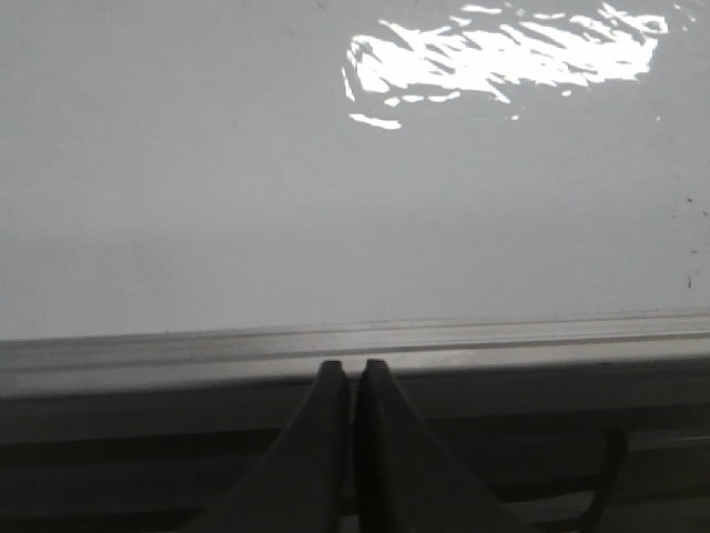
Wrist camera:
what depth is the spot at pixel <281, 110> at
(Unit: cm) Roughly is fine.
21 centimetres

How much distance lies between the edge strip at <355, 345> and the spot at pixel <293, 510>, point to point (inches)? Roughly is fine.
5 inches

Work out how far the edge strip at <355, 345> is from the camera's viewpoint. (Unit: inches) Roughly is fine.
7 inches

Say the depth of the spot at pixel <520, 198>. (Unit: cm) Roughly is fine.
21 centimetres

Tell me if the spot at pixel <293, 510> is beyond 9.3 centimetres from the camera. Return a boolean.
false

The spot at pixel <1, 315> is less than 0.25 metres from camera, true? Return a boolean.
true

